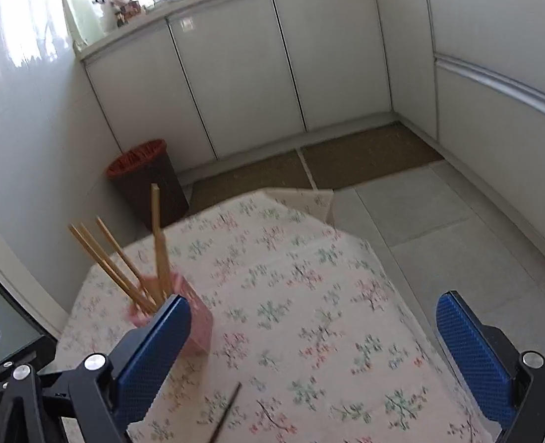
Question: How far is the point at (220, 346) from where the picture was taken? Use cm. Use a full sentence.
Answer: From the viewpoint of this photo, the point at (220, 346) is 39.4 cm away.

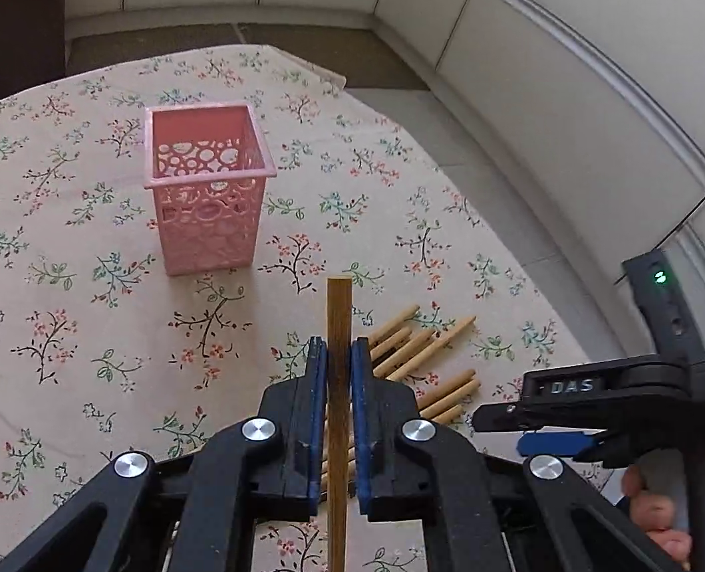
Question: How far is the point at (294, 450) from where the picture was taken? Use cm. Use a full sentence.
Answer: From the viewpoint of this photo, the point at (294, 450) is 8.0 cm away.

